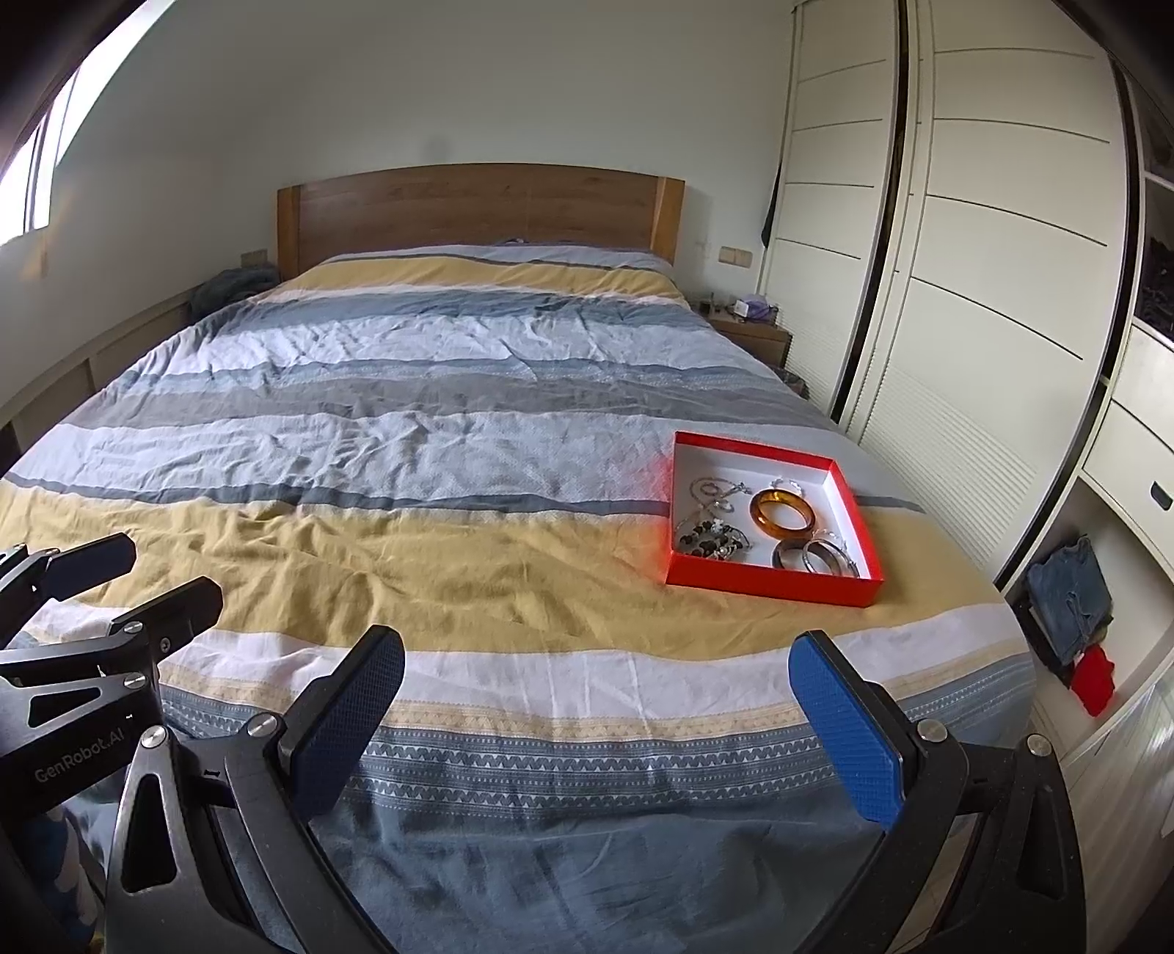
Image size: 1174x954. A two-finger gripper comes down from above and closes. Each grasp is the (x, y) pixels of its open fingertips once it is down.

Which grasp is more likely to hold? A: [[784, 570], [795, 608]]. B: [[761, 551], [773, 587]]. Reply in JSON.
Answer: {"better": "A", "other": "off_balance"}

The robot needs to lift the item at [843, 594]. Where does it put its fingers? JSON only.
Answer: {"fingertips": [[841, 560], [889, 589]]}

